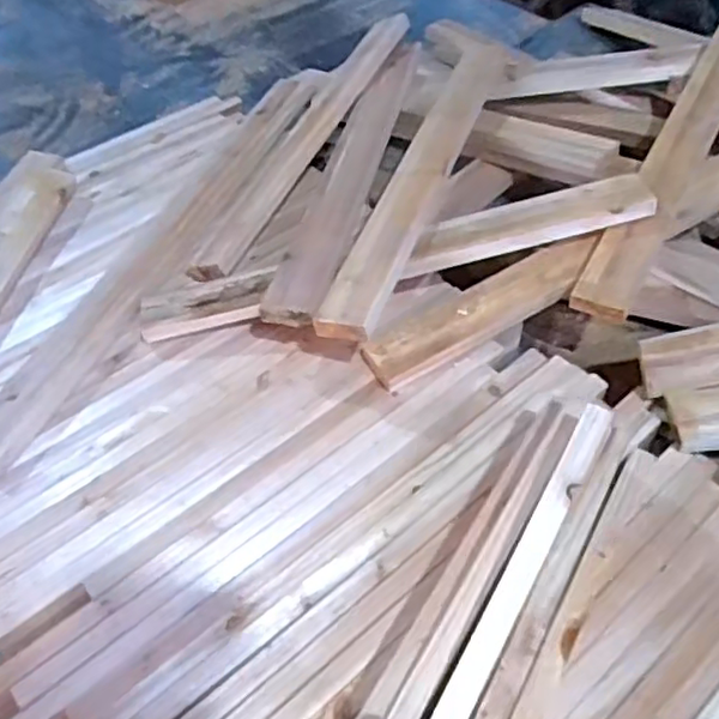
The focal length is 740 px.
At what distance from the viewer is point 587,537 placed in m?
0.54

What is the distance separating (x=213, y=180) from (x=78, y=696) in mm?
549

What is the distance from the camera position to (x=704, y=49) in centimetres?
88.0

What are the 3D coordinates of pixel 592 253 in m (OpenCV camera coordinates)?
(0.223, -0.102, 0.713)

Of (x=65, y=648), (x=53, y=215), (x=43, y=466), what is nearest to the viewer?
(x=65, y=648)

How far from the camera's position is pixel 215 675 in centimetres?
53.1

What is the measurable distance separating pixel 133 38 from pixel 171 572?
98.3 cm

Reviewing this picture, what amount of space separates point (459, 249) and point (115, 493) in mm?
382

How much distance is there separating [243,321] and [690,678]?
1.580 feet

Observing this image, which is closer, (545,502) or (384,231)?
(545,502)

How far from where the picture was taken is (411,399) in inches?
26.79

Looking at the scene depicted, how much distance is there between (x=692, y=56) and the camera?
2.981ft

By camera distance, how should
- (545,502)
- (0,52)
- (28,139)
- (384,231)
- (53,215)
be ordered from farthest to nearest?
(0,52) → (28,139) → (53,215) → (384,231) → (545,502)

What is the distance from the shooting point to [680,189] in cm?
73.4

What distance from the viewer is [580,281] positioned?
2.229ft

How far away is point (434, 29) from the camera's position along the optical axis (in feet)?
3.56

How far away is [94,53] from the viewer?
1207 millimetres

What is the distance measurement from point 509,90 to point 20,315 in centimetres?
62.9

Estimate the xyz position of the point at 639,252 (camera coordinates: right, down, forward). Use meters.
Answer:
(0.260, -0.100, 0.692)

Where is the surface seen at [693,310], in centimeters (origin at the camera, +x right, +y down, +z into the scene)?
(32.9, -4.8, 73.3)

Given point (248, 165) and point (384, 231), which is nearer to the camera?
point (384, 231)

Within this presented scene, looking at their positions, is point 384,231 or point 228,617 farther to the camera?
point 384,231

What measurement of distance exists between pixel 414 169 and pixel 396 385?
24.1 centimetres
